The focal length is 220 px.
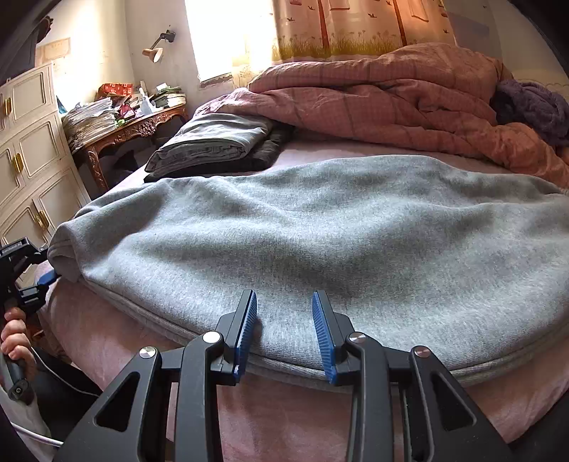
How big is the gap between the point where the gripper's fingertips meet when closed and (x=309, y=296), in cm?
1.5

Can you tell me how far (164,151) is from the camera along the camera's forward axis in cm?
38.4

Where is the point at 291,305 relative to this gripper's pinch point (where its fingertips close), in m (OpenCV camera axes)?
(0.003, 0.004, 0.001)

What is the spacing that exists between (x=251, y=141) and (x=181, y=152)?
0.473ft

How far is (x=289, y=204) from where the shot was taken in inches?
8.85

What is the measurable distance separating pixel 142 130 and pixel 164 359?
4.507 ft

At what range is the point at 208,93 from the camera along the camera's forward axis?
1.242m

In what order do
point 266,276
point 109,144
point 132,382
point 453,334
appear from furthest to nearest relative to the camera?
1. point 109,144
2. point 266,276
3. point 453,334
4. point 132,382

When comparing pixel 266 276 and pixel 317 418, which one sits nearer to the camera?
pixel 317 418

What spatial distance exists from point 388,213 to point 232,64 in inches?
56.81

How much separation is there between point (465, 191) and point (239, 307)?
25.9 cm

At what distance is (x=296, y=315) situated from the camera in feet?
0.405

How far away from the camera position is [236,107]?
0.501 meters

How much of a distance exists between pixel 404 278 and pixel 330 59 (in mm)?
1379

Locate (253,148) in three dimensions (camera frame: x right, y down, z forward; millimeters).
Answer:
(-61, -178, 401)

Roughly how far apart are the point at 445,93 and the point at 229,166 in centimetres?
51.4

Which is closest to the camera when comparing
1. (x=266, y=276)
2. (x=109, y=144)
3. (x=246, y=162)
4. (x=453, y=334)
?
(x=453, y=334)

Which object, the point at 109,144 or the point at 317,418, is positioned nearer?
the point at 317,418

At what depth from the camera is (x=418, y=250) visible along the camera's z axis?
0.465ft

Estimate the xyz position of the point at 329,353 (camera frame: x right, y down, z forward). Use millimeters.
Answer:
(17, 43, 73)

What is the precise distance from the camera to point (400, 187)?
21.0cm

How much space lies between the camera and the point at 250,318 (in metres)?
0.102

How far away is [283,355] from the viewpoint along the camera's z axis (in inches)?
3.97

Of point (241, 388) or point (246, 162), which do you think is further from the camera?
point (246, 162)

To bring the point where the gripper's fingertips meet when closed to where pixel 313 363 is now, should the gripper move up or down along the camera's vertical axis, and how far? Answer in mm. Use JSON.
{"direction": "down", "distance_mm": 25}

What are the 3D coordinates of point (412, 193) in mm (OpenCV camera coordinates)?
(135, -48, 199)

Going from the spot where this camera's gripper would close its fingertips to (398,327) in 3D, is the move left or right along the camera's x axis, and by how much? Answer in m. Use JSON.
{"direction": "right", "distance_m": 0.065}
